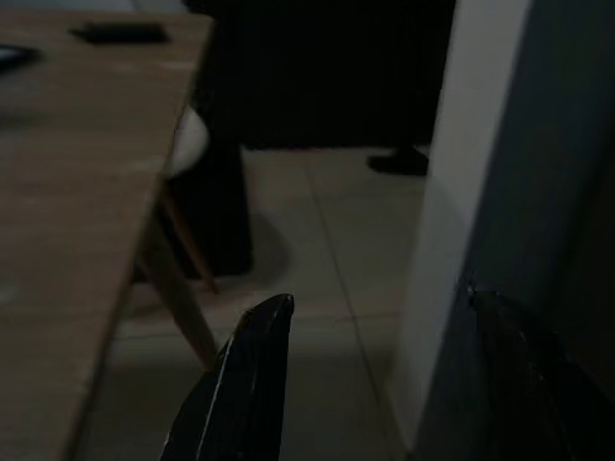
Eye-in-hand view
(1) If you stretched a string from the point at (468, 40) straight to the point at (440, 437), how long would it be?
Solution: They're about 58.8 centimetres apart.
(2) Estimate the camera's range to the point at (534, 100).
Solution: 47.0 centimetres.
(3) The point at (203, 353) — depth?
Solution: It's about 82.2 centimetres away.
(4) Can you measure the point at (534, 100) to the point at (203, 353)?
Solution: Around 60.7 centimetres, point to point.
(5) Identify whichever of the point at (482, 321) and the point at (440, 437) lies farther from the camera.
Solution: I think the point at (440, 437).
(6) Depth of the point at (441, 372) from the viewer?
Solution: It's about 71.5 centimetres away.
